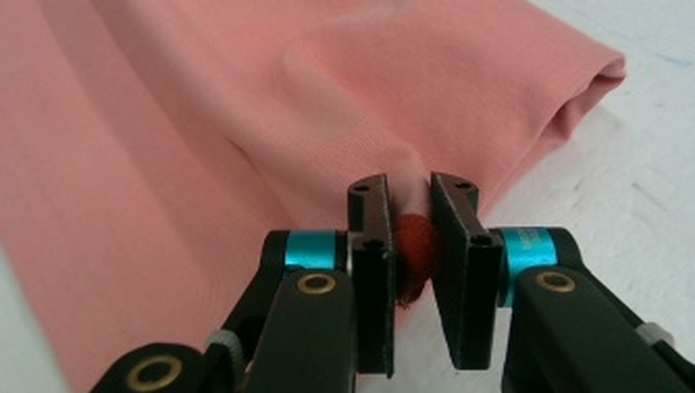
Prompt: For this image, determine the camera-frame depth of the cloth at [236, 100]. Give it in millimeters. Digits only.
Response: 168

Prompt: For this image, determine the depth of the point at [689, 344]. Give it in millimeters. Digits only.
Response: 122

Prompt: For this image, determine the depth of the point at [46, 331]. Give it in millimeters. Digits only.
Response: 132

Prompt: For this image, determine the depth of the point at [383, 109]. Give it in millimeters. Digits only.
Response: 162

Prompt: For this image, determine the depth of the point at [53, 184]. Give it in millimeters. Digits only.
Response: 161

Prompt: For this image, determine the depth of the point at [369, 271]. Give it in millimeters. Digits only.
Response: 78

